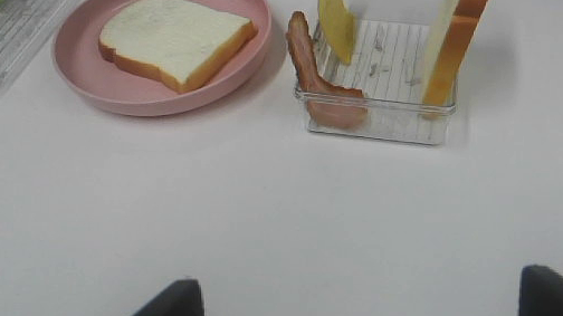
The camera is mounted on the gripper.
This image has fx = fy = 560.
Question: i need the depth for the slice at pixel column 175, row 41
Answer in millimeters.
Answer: 528 millimeters

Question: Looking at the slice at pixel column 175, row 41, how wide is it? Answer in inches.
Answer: 4.9 inches

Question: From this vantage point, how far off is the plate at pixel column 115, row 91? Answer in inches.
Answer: 20.3 inches

